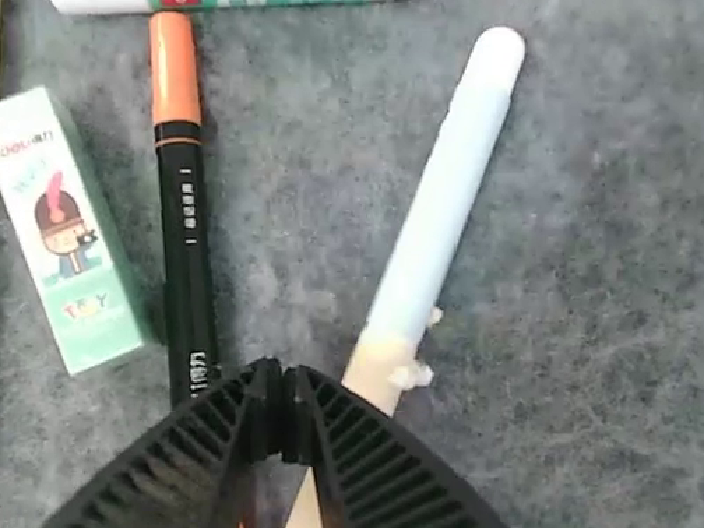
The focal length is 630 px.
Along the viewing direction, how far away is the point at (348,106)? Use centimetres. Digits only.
14.5

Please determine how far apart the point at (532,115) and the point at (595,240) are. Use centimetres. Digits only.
3.1

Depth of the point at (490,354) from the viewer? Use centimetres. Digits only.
13.9

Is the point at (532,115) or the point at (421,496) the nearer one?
point at (421,496)

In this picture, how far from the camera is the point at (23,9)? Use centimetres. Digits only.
14.8

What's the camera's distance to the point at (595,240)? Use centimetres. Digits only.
14.1

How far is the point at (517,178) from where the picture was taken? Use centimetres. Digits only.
14.3

